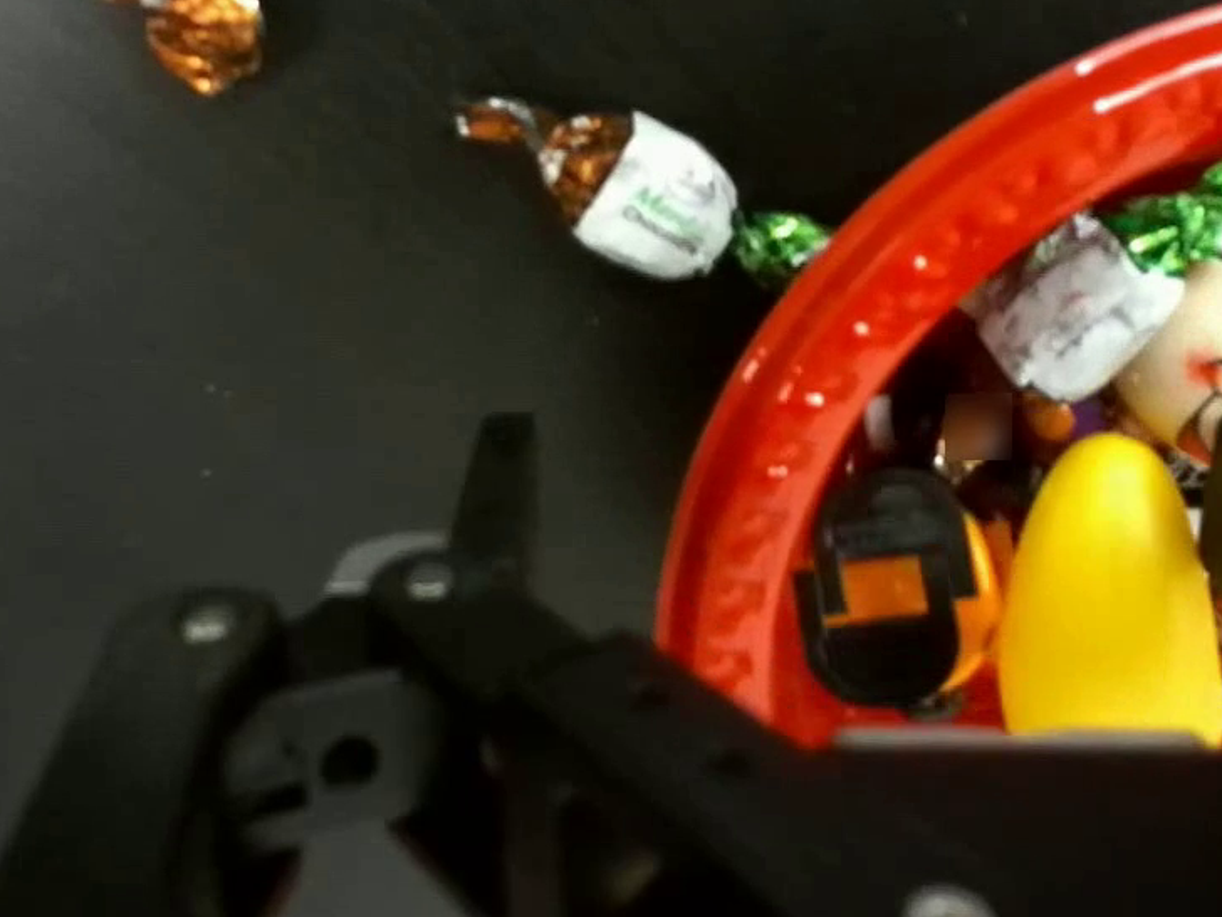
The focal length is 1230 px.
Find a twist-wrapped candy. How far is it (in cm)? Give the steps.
Location: (637, 182)
Edge pixels: (592, 248), (674, 130)
Size in the image = √((674 − 592)² + (248 − 130)²) = 144 px
Physical size ≈ 2.1 cm
Depth = focal length × physical size / size in the image = 1230 × 2.1 / 144 = 17.9 cm
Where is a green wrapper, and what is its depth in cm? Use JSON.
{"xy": [1174, 229], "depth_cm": 16.2}
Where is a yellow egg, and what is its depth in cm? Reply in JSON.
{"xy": [1107, 632], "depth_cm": 16.2}
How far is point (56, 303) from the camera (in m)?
0.18
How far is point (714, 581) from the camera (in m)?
0.17
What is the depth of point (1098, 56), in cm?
15.1
